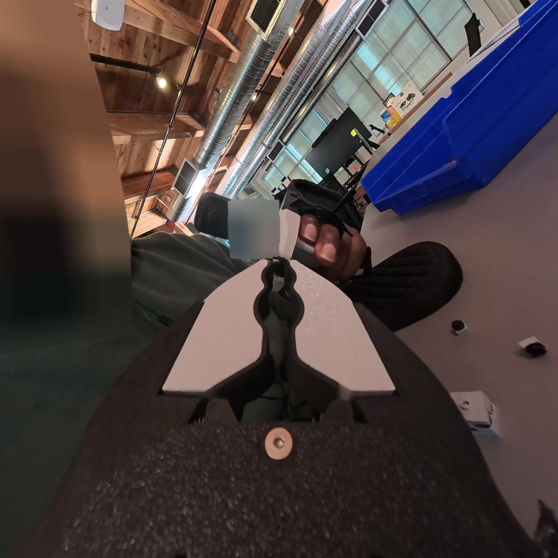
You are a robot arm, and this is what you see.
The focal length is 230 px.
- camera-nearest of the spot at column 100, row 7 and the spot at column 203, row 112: the spot at column 100, row 7
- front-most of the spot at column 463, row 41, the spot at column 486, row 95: the spot at column 486, row 95
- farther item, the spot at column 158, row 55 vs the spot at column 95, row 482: the spot at column 158, row 55
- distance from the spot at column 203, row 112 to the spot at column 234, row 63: 0.87 m
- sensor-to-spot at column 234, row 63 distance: 3.60 m
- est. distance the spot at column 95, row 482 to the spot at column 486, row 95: 0.44 m
